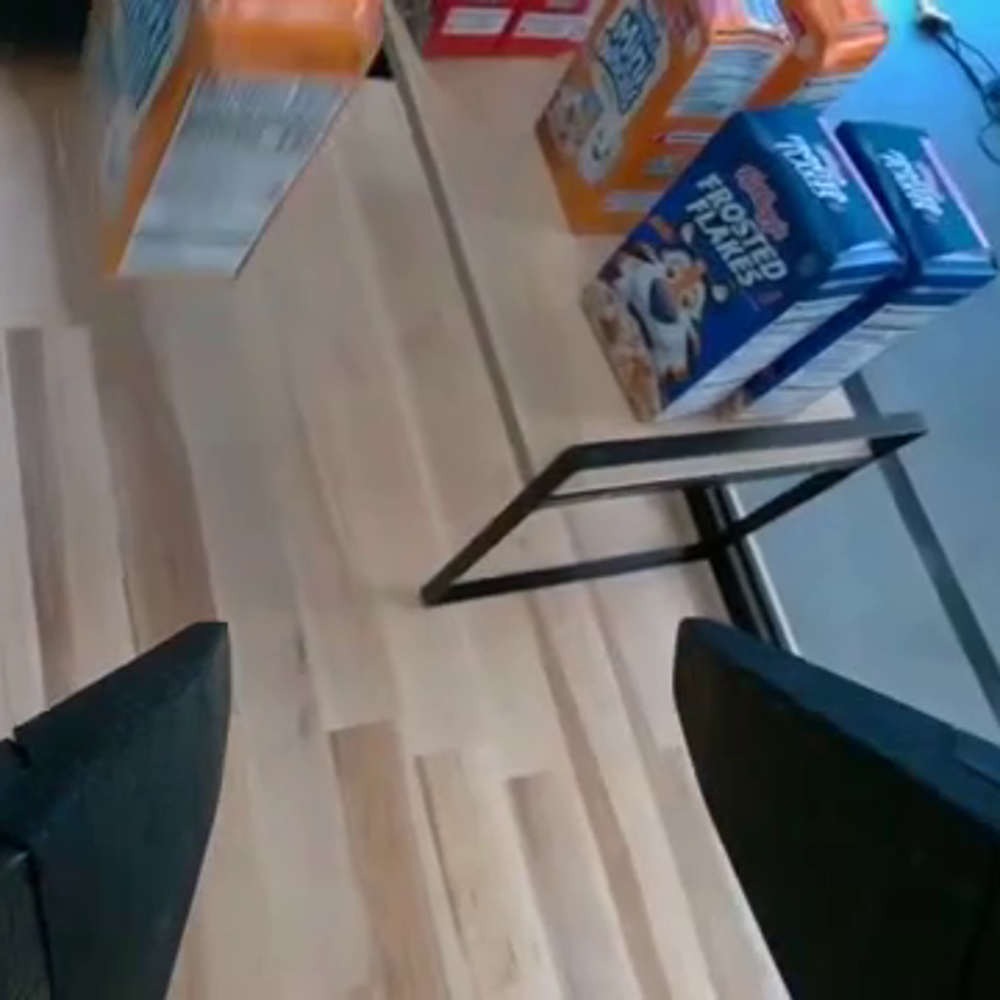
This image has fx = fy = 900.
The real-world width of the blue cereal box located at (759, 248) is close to 81 mm.
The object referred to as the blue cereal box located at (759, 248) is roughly 124 mm long.
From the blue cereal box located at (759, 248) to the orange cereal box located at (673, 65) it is 94 mm.
